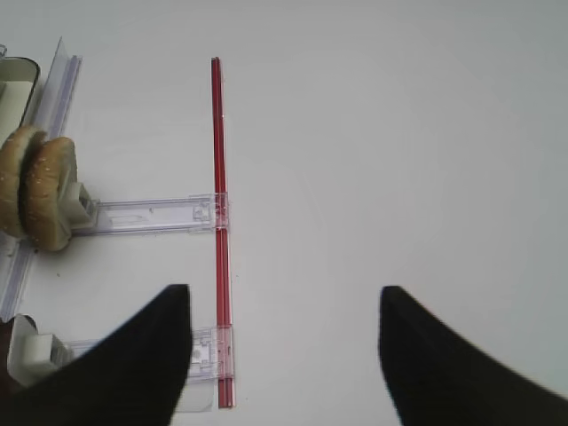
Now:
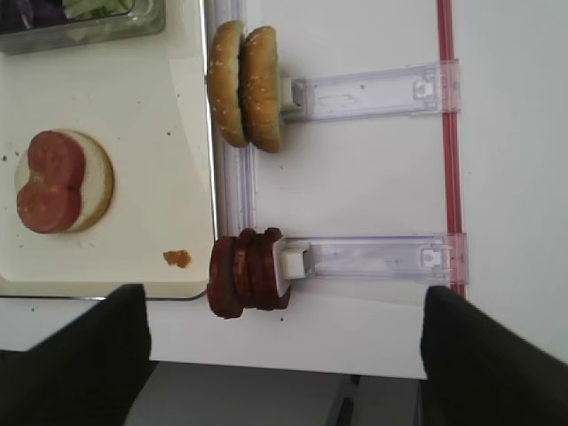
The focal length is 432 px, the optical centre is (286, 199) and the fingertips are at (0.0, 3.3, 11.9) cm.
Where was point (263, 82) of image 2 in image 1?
[48, 163]
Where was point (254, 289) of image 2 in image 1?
out of view
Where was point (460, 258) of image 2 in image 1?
[227, 351]
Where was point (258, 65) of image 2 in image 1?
[48, 152]
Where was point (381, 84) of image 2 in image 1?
[166, 208]
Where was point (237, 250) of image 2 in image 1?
out of view
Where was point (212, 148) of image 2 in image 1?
out of view
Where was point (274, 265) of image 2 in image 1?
[10, 347]
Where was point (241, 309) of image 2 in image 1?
out of view
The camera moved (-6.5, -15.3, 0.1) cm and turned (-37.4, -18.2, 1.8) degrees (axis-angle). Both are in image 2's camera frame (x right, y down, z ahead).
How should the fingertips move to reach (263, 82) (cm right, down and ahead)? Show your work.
Same point in image 1: (48, 163)
Lens distortion: small
With the camera's turn undone = (48, 163) rotated by (37.4, 18.2, -1.8) degrees = (159, -154)
Disparity in y = -154 - 82 = -236 px
Pixels from centre = -154 - 199 = -353 px
Depth = (focal length * move down - pixels from centre * move ahead) / disparity = (432 * (-15.3) - (-353) * 0.1) / (-236) = (-6609.6 - (-35.3)) / (-236) = -6574.3 / (-236) = 27.9 cm
Right of the camera = (x - centre x) * depth / focal length = (263 - 286) * 27.9 / 432 = -1.5 cm
Down from the camera = (y - centre y) * depth / focal length = (82 - 199) * 27.9 / 432 = -7.6 cm
From the fingertips = (right, down, depth) - fingertips = (-1.5, -7.6, 27.9) - (0.0, 3.3, 11.9) = (-1.5, -10.9, 16.0) cm
Would the fingertips close on that exact spot? no
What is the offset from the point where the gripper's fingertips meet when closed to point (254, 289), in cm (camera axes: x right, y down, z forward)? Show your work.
Same point in image 1: out of view, so can't triangulate
Estimated depth: about 30.7 cm
Right of the camera = (x - centre x) * depth / focal length = (254 - 286) * 30.7 / 432 = -2.3 cm
Down from the camera = (y - centre y) * depth / focal length = (289 - 199) * 30.7 / 432 = 6.4 cm
From the fingertips = (right, down, depth) - fingertips = (-2.3, 6.4, 30.7) - (0.0, 3.3, 11.9) = (-2.3, 3.1, 18.8) cm
Would the fingertips close on that exact spot? no
